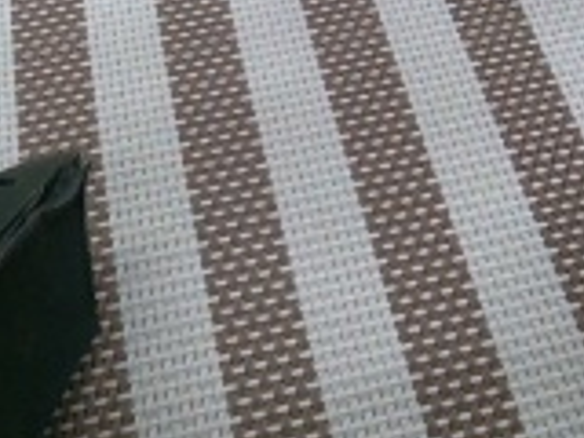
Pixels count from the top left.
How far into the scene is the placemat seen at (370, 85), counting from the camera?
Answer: Roughly 11.8 cm from the viewpoint.
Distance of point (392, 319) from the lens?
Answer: The camera is 10.3 cm from point (392, 319).
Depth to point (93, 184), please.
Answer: 11.3 cm or so.
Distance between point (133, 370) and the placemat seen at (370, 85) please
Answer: Roughly 5.3 cm.
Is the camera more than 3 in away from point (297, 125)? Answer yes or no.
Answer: yes
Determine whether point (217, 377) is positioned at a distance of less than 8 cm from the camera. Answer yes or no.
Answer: no
